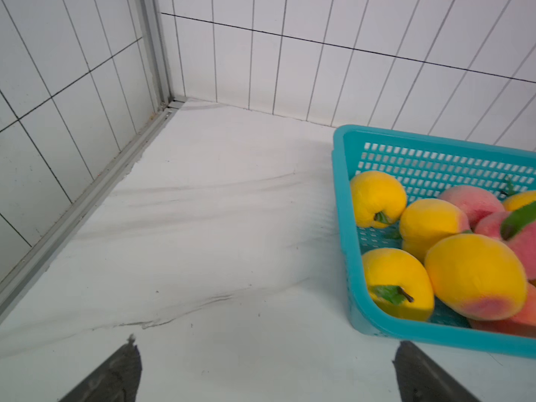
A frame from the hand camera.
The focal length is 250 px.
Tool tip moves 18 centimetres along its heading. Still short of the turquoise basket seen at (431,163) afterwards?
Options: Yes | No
Yes
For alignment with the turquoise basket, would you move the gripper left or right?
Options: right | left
right
